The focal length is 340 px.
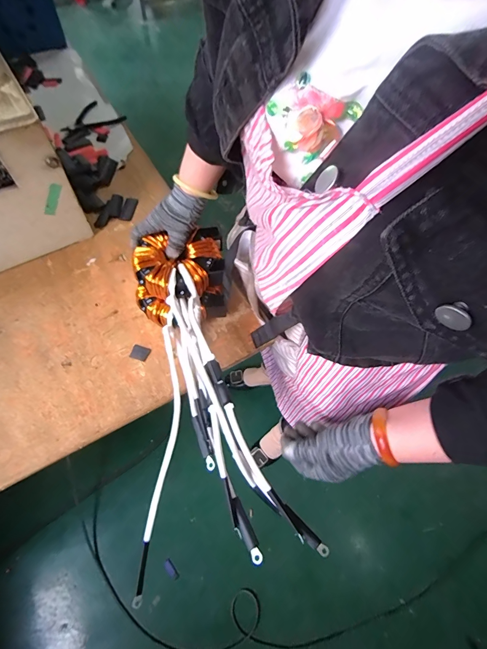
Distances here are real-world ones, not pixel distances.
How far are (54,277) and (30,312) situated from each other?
0.080 m

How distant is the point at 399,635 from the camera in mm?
1130

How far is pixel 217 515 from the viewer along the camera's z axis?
3.578 feet

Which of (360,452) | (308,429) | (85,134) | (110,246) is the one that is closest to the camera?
(360,452)

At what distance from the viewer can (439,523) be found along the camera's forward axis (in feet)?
3.639

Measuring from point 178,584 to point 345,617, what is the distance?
0.495 metres

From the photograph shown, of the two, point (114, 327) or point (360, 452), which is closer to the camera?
point (360, 452)

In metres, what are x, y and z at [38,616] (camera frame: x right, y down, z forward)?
(-0.577, 0.822, 0.938)

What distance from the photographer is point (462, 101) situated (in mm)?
149

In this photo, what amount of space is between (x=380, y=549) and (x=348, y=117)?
4.208 ft

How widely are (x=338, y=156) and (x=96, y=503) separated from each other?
1.233 meters

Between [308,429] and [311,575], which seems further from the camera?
[311,575]

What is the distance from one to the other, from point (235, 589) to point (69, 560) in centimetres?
50.7

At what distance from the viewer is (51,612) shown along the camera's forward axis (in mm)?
943

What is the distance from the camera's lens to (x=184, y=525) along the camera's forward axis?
1.056m

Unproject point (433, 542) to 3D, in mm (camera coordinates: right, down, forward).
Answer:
(598, 688, 1062)

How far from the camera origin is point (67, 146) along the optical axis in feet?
2.536

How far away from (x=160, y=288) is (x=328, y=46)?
367 mm

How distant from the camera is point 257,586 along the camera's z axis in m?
1.056

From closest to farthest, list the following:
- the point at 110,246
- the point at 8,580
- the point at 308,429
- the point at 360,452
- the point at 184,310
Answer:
the point at 360,452, the point at 308,429, the point at 184,310, the point at 110,246, the point at 8,580

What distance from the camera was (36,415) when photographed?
49.0 cm

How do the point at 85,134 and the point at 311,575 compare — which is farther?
the point at 311,575

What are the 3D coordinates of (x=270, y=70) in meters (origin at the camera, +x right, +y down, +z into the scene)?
(0.015, -0.146, 0.193)
